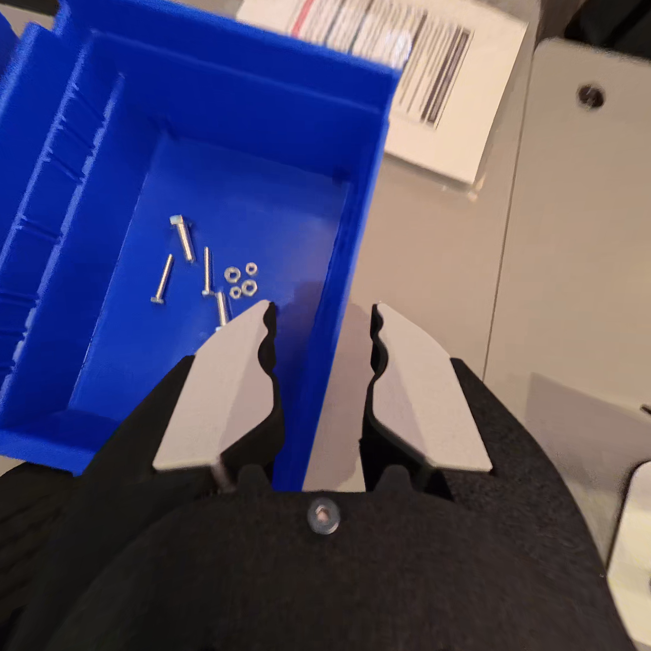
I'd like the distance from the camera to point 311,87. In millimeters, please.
184 mm
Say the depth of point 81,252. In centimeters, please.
20.7 cm
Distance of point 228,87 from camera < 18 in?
yes
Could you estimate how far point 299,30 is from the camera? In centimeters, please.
27.6 cm
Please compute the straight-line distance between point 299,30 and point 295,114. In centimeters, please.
15.7 cm
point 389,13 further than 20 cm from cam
yes
